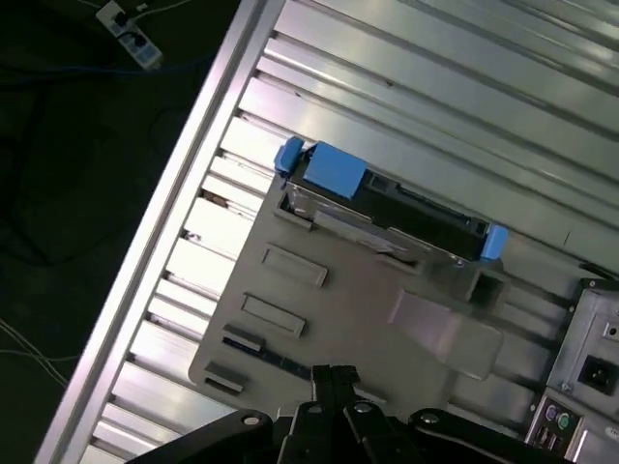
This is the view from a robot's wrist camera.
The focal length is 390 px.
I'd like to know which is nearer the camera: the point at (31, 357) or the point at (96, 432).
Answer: point at (96, 432)
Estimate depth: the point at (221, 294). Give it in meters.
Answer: 0.333
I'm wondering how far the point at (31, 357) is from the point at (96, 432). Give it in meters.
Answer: 1.081
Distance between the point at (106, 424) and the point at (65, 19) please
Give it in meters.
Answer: 1.303
